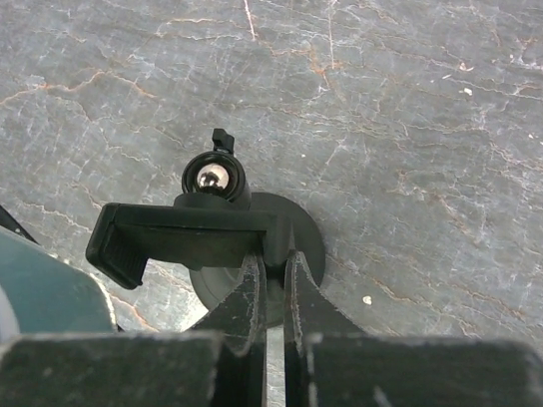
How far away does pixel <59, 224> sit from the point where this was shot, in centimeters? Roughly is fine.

38 centimeters.

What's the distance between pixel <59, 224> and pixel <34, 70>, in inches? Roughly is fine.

8 inches.

